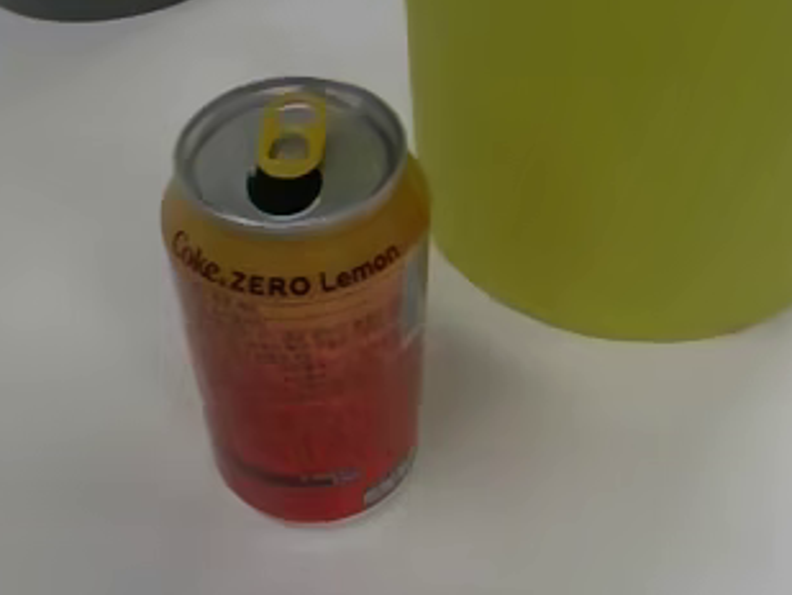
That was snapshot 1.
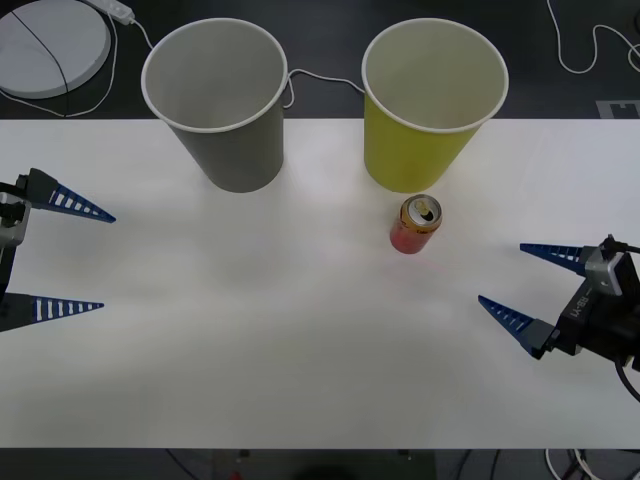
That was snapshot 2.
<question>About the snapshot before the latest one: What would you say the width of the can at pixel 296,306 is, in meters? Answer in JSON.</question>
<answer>{"result_m": 0.06}</answer>
